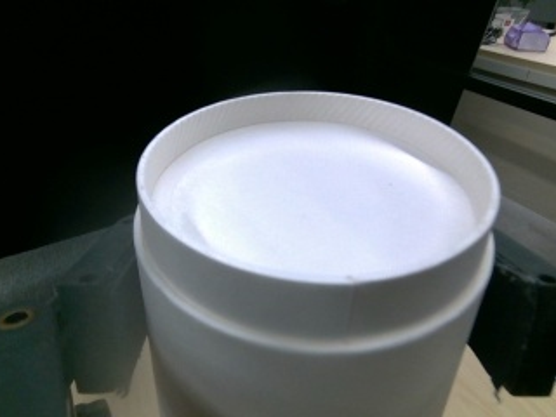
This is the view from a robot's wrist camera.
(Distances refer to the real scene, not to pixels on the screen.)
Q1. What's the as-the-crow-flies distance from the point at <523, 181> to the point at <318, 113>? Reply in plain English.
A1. Around 62.2 inches.

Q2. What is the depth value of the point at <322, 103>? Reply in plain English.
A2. Approximately 4.4 inches.

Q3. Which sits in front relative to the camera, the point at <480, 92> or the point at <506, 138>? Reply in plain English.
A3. Going with the point at <480, 92>.

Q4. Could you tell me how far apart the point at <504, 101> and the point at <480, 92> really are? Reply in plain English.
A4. They're about 3.1 inches apart.

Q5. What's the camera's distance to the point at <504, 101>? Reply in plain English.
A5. Depth: 40.7 inches.

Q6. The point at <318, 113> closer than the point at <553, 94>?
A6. Yes

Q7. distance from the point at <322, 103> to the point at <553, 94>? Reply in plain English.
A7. approx 58.2 inches

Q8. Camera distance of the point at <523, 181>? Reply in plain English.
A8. It's roughly 55.8 inches from the lens.

